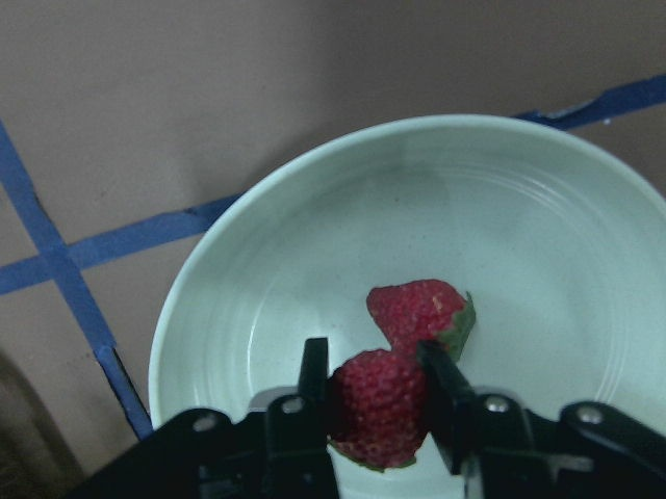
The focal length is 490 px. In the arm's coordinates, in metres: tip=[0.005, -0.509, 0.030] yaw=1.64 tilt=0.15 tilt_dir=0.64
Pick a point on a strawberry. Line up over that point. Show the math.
Strawberry: at (427, 309)
Where the gripper would land: (376, 366)
Error right in the image ≈ 0.017 m
Error up in the image ≈ 0.018 m
Image right, in the arm's axes = (cos(yaw), sin(yaw)) = (cos(1.64), sin(1.64)) = (-0.069, 0.998)
Image up, in the arm's axes = (-sin(yaw), cos(yaw)) = (-0.998, -0.069)
Move = error right × image right + error up × image up = 0.017 × (-0.069, 0.998) + 0.018 × (-0.998, -0.069) = (-0.019, 0.016) m
Goal = tip + move = (0.005, -0.509) + (-0.019, 0.016) = (-0.014, -0.493) m
Distance to move = √((-0.019)² + 0.016²) = 0.025 m
Lined up before moving (within 0.02 m)? 0.025 ≥ 0.02, so no
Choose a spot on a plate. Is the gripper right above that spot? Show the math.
Plate: at (507, 208)
Where the gripper would land: (376, 366)
Error right in the image ≈ 0.047 m
Error up in the image ≈ 0.046 m
Image right, in the arm's axes = (cos(yaw), sin(yaw)) = (cos(1.64), sin(1.64)) = (-0.069, 0.998)
Image up, in the arm's axes = (-sin(yaw), cos(yaw)) = (-0.998, -0.069)
Move = error right × image right + error up × image up = 0.047 × (-0.069, 0.998) + 0.046 × (-0.998, -0.069) = (-0.049, 0.044) m
Goal = tip + move = (0.005, -0.509) + (-0.049, 0.044) = (-0.044, -0.465) m
Distance to move = √((-0.049)² + 0.044²) = 0.066 m
Lined up (within 0.02 m)? 0.066 ≥ 0.02, so no
